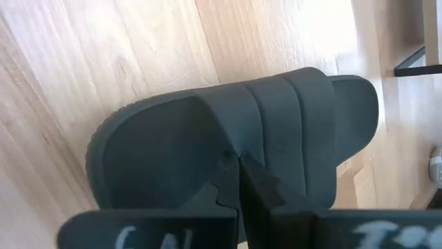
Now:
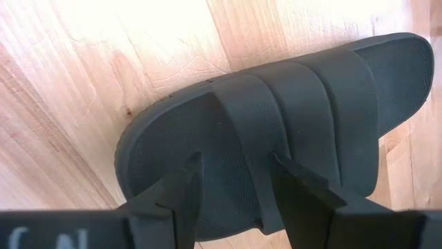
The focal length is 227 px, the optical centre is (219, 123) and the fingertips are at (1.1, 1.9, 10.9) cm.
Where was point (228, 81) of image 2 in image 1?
[213, 88]
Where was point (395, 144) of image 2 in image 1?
[360, 168]
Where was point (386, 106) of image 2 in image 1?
[348, 132]
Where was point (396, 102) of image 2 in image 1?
[355, 130]
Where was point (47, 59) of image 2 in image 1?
[55, 55]
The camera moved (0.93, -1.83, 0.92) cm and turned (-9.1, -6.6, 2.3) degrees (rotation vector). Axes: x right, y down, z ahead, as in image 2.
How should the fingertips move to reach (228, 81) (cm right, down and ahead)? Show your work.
In image 1: (213, 88)
Lens distortion: small
Without the rotation = (213, 88) rotated by (9.1, 6.6, -2.3) degrees = (237, 49)
Disparity in y = 49 - 81 = -32 px
Pixels from centre = 49 - 123 = -74 px
Depth = (focal length * move down - pixels from centre * move ahead) / disparity = (227 * (-1.83) - (-74) * 0.92) / (-32) = (-415.41 - (-68.08)) / (-32) = -347.33 / (-32) = 10.9 cm
Right of the camera = (x - centre x) * depth / focal length = (228 - 219) * 10.9 / 227 = 0.4 cm
Down from the camera = (y - centre y) * depth / focal length = (81 - 123) * 10.9 / 227 = -2.0 cm
Offset = (right, down, depth) - fingertips = (0.4, -2.0, 10.9) - (1.1, 1.9, 10.9) = (-0.7, -3.9, 0.0) cm
Between the fingers? no
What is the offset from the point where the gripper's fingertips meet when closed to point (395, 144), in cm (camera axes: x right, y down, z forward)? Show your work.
In image 1: (360, 168)
Lens distortion: small
Without the rotation = (360, 168) rotated by (9.1, 6.6, -2.3) degrees = (397, 127)
Disparity in y = 127 - 144 = -17 px
Pixels from centre = 127 - 123 = 4 px
Depth = (focal length * move down - pixels from centre * move ahead) / disparity = (227 * (-1.83) - 4 * 0.92) / (-17) = (-415.41 - 3.68) / (-17) = -419.09 / (-17) = 24.7 cm
Right of the camera ~ 19.4 cm
Down from the camera ~ 2.3 cm
Offset = (right, down, depth) - fingertips = (19.4, 2.3, 24.7) - (1.1, 1.9, 10.9) = (18.3, 0.4, 13.8) cm
Between the fingers? no
